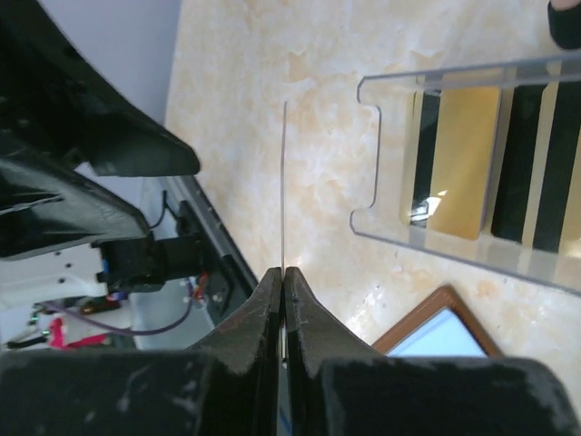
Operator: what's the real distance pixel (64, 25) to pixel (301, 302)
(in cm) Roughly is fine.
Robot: 67
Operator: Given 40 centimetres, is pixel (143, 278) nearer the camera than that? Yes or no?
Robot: No.
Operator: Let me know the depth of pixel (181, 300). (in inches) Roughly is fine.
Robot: 28
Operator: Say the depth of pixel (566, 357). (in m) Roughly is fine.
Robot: 0.21
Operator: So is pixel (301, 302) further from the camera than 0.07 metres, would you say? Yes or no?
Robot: Yes.
